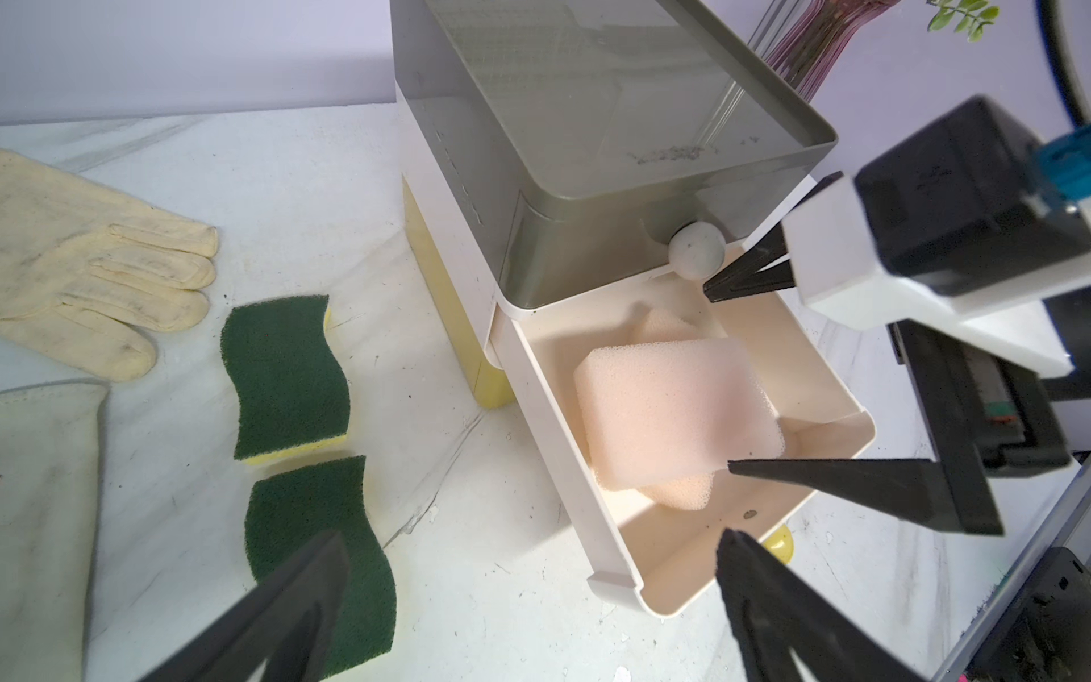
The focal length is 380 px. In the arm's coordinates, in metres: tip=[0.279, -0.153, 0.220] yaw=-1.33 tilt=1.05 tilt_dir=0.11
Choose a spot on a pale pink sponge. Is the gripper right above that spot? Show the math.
Pale pink sponge: pixel (676, 408)
Where the gripper would land: (470, 581)
Offset right in the image ≈ 0.097 m
Offset up in the image ≈ 0.075 m
Image right, in the arm's axes = (cos(yaw), sin(yaw)) = (cos(-1.33), sin(-1.33)) = (0.238, -0.971)
Image up, in the arm's axes = (-sin(yaw), cos(yaw)) = (0.971, 0.238)
Move = offset right · image right + offset up · image up = 0.097 · (0.238, -0.971) + 0.075 · (0.971, 0.238) = (0.096, -0.076) m
Goal = tip + move = (0.279, -0.153) + (0.096, -0.076) = (0.375, -0.229) m
Distance to move = √(0.096² + (-0.076)²) = 0.122 m
Lined up (within 0.02 m)? 0.122 ≥ 0.02, so no
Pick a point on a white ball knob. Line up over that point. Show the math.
White ball knob: pixel (699, 245)
Where the gripper would land: (470, 581)
Offset right in the image ≈ 0.090 m
Offset up in the image ≈ 0.134 m
Image right, in the arm's axes = (cos(yaw), sin(yaw)) = (cos(-1.33), sin(-1.33)) = (0.238, -0.971)
Image up, in the arm's axes = (-sin(yaw), cos(yaw)) = (0.971, 0.238)
Move = offset right · image right + offset up · image up = 0.090 · (0.238, -0.971) + 0.134 · (0.971, 0.238) = (0.152, -0.055) m
Goal = tip + move = (0.279, -0.153) + (0.152, -0.055) = (0.431, -0.208) m
Distance to move = √(0.152² + (-0.055)²) = 0.162 m
Lined up to begin with (within 0.02 m)? 0.162 ≥ 0.02, so no
